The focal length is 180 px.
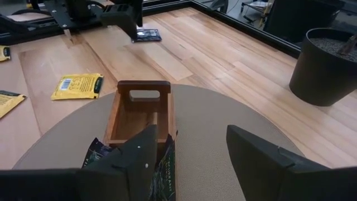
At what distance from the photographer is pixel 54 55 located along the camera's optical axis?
38.5 centimetres

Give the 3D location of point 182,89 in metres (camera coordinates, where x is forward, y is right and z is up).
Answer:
(0.330, 0.010, 0.022)

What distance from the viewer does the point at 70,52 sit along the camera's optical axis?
397 mm

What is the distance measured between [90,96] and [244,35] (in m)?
0.43

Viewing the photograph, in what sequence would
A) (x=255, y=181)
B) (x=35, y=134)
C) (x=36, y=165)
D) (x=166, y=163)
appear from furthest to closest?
1. (x=35, y=134)
2. (x=36, y=165)
3. (x=166, y=163)
4. (x=255, y=181)

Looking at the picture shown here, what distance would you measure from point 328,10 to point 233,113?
211.6cm

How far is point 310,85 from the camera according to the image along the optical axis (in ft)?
1.00

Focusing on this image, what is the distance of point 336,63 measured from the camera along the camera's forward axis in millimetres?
257

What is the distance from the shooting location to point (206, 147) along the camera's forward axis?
0.819ft

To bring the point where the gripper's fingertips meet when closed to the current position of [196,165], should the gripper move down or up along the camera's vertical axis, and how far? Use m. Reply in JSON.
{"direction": "down", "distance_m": 0.063}

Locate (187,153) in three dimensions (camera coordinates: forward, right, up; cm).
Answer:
(24.1, 1.5, -7.0)

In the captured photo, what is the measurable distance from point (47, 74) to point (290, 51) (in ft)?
1.77

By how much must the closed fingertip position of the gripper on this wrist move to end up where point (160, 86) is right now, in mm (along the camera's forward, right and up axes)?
(129, -32, 39)

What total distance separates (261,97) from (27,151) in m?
0.37

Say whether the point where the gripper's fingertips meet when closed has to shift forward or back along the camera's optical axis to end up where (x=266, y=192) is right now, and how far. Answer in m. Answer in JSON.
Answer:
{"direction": "back", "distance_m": 0.040}

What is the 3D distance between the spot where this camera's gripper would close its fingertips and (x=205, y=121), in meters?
0.17

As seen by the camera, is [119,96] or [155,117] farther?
[155,117]

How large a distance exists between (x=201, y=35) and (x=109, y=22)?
0.848 feet

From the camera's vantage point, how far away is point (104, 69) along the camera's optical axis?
0.36m

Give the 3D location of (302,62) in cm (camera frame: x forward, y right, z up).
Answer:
(30.8, 21.5, 6.8)

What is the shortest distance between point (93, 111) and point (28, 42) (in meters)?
0.30

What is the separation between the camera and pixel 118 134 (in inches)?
8.76

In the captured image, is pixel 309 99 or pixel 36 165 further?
pixel 309 99

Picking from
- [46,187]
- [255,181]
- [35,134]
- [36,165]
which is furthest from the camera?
[35,134]

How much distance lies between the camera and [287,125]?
286 mm

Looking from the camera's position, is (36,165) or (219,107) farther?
(219,107)

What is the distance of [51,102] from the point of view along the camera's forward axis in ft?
0.96
